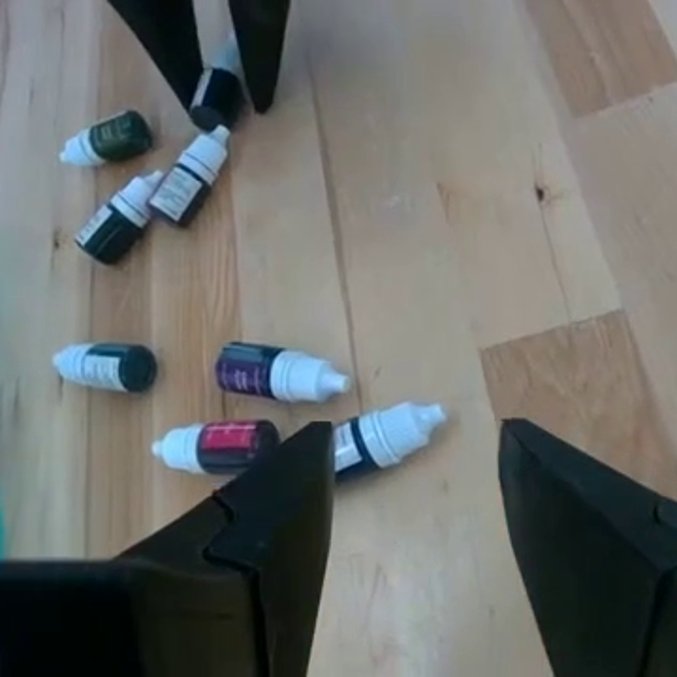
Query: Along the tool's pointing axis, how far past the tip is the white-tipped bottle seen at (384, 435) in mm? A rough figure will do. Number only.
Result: 70
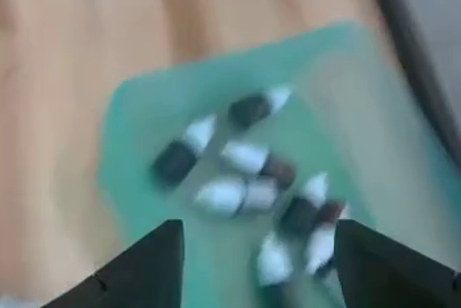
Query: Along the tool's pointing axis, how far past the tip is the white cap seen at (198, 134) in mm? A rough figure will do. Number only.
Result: 143
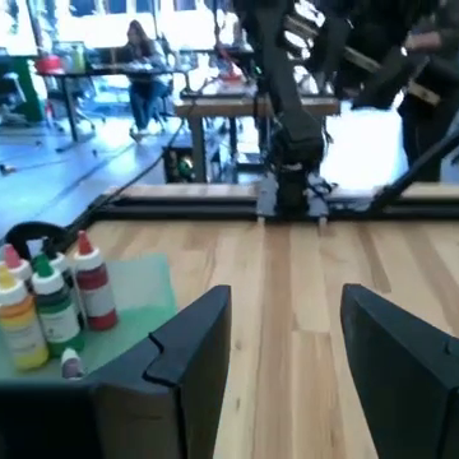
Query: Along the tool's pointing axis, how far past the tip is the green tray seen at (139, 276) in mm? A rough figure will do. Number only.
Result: 347
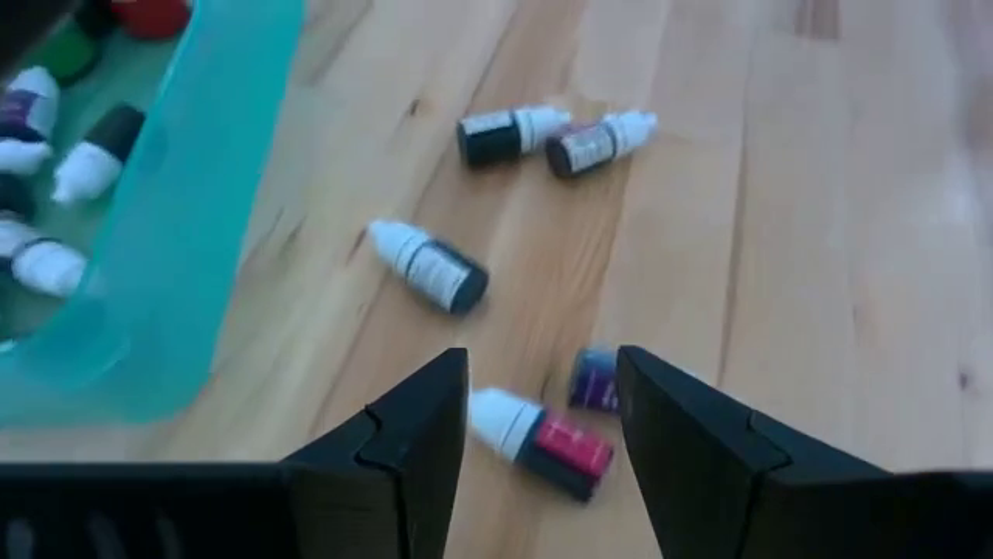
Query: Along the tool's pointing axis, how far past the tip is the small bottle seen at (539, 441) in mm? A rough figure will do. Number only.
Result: 20
